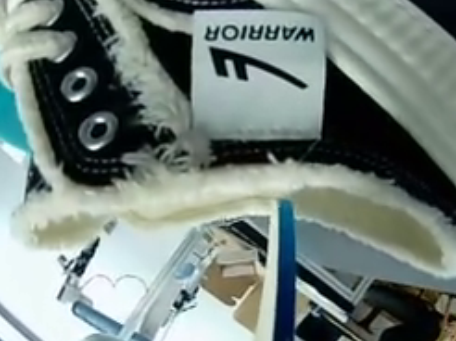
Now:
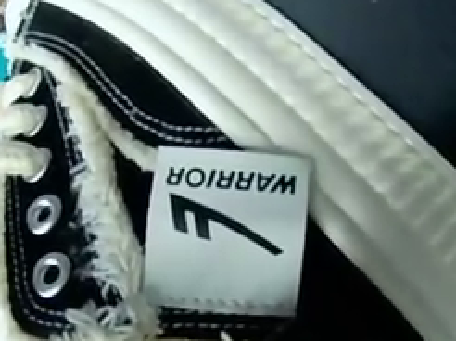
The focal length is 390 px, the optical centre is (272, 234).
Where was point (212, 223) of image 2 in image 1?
[248, 67]
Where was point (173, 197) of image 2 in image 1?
[212, 49]
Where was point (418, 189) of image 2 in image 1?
[409, 37]
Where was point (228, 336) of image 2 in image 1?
[273, 156]
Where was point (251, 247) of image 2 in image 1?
[282, 84]
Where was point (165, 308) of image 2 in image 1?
[214, 141]
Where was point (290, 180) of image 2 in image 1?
[309, 31]
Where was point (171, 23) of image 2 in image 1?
out of view
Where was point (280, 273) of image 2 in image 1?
[308, 103]
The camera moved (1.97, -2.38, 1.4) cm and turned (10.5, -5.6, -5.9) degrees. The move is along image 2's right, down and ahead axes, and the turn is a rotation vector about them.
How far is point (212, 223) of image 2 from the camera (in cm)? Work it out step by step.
In image 1: (248, 67)
Lens distortion: too large to triangulate
Depth by eye ≈ 8.6 cm
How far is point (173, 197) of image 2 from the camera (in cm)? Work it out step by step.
In image 1: (212, 49)
Lens distortion: too large to triangulate
Depth by eye ≈ 8.6 cm
